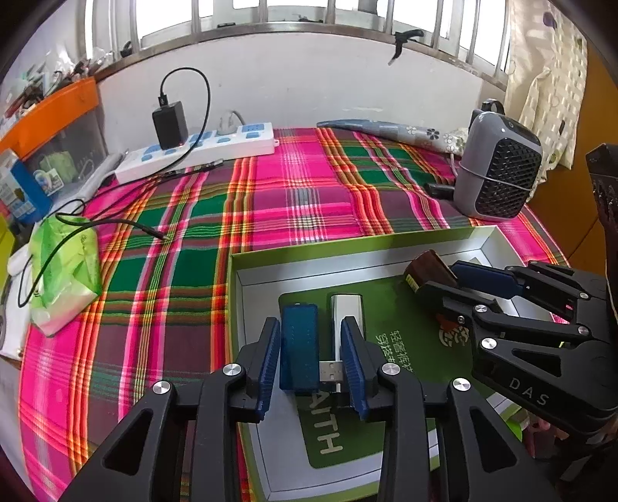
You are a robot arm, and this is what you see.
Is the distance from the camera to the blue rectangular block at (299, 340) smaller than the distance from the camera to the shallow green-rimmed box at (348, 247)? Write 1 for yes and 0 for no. 1
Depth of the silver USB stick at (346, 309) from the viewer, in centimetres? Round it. 15cm
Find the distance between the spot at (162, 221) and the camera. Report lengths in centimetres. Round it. 21cm
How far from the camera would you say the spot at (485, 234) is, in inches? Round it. 7in
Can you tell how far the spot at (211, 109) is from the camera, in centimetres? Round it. 40cm
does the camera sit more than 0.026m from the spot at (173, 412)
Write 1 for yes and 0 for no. 1
